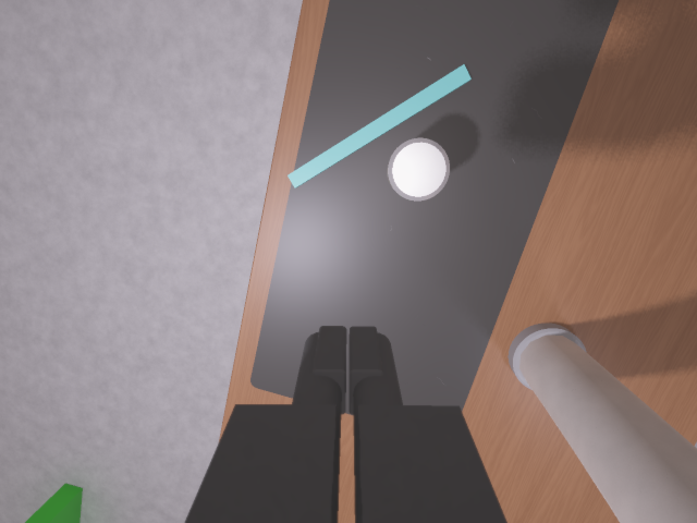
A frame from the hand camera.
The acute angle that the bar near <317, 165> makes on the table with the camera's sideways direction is 30°.
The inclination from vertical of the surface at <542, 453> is 90°.
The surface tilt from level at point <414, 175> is 0°.
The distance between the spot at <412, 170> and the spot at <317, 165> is 6.5 inches.
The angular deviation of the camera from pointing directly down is 14°.
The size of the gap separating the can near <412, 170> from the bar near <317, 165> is 1.1 inches.
